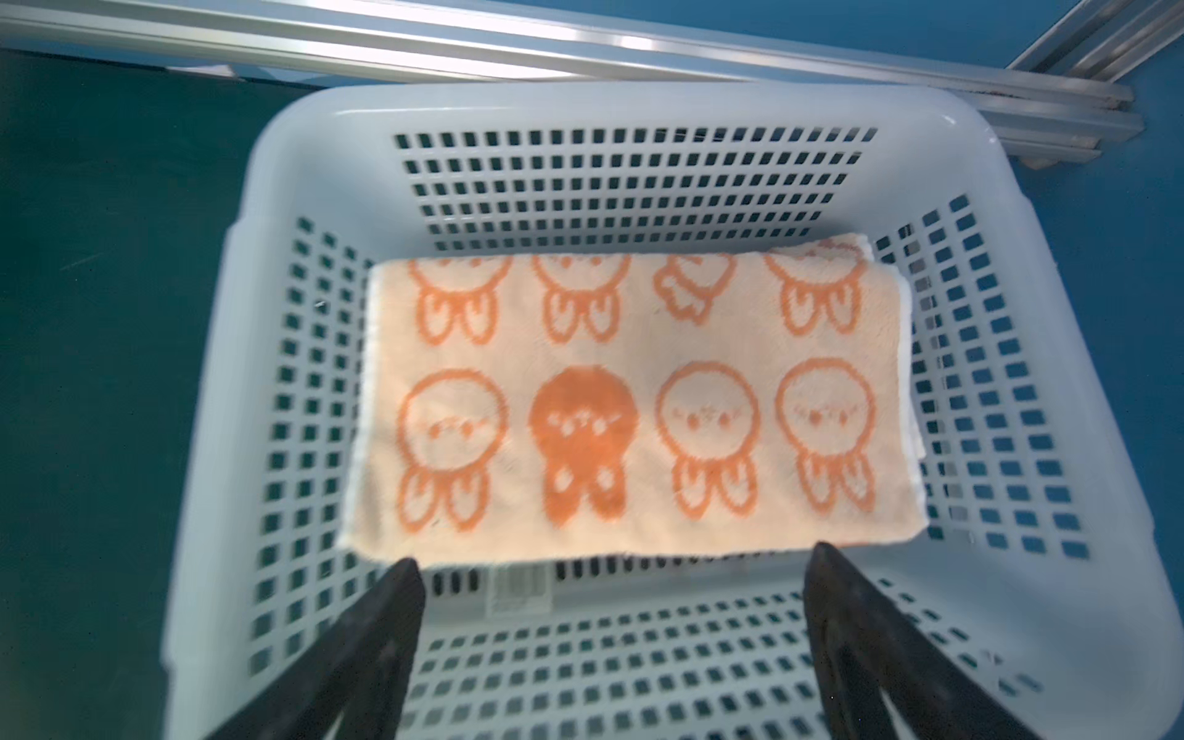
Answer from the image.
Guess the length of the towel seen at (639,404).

Around 256 millimetres.

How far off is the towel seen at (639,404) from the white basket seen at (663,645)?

Around 105 millimetres.

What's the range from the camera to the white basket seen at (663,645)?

Around 192 millimetres.

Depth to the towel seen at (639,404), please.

Around 197 millimetres.

